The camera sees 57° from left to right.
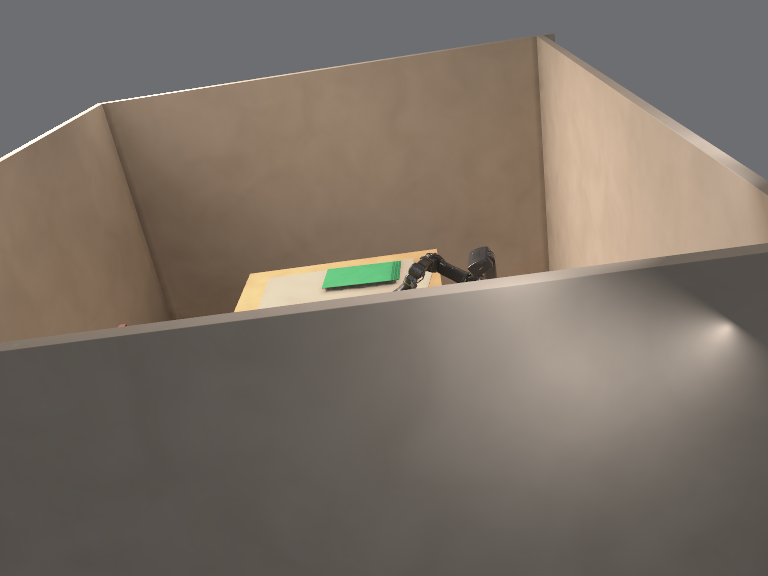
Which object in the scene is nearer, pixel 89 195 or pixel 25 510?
pixel 25 510

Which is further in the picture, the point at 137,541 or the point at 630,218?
the point at 630,218

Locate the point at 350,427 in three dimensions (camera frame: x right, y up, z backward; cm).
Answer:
(-8.6, -35.9, -183.2)

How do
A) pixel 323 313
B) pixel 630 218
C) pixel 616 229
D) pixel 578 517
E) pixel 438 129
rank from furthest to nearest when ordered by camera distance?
pixel 438 129
pixel 616 229
pixel 630 218
pixel 578 517
pixel 323 313

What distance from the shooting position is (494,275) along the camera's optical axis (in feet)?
10.81

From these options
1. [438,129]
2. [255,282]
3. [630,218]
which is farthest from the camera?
[438,129]

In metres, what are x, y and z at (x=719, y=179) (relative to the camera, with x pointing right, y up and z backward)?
(1.029, 0.333, -2.182)

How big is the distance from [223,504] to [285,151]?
3.75m

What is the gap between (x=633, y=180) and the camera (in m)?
3.09

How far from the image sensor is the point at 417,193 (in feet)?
17.89

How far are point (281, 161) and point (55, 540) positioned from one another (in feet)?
12.24

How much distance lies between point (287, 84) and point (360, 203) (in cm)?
103.2

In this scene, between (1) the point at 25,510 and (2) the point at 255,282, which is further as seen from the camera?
(2) the point at 255,282

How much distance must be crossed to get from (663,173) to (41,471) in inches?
91.13

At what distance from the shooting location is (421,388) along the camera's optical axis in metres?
1.78

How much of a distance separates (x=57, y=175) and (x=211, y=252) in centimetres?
148.4

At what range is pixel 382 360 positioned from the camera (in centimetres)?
174.2

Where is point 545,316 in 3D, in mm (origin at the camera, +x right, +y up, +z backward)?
(382, -67, -1682)

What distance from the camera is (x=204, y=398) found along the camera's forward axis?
1.80m

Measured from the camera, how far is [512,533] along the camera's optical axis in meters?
1.99

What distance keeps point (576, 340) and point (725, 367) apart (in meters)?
0.38

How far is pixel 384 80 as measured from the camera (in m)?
5.08

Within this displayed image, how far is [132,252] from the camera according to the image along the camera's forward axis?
5.37 m
